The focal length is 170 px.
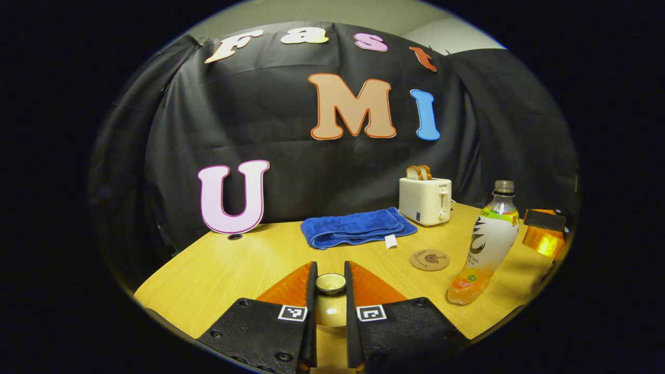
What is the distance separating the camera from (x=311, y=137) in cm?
55.2

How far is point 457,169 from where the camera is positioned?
71.5cm

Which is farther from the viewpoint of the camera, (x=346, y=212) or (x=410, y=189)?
(x=346, y=212)

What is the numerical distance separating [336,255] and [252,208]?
0.353 m

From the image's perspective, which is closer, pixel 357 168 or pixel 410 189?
pixel 410 189

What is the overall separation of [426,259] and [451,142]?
2.416 feet

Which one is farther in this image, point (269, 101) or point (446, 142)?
point (446, 142)

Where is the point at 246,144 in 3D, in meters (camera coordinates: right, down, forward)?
(-0.304, -0.195, 0.517)

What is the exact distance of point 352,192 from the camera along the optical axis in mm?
636

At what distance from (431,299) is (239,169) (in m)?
0.667

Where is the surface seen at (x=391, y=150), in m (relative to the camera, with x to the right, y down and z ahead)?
(0.242, -0.191, 0.619)

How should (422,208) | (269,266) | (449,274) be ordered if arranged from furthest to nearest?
(422,208), (269,266), (449,274)

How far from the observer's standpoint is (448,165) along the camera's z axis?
69.1cm

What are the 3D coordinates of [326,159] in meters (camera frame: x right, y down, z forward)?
(-0.020, -0.134, 0.582)

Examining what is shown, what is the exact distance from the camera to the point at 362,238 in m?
0.404

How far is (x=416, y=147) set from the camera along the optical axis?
63.8 cm

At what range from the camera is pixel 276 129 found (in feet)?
1.713

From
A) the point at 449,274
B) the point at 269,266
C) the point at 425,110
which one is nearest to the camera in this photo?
the point at 449,274

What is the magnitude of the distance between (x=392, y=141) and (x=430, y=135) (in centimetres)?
22.4

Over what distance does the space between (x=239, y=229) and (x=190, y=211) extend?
0.864ft

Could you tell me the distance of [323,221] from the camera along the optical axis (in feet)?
1.666

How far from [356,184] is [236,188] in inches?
18.02

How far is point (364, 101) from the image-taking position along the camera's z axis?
54.1 cm
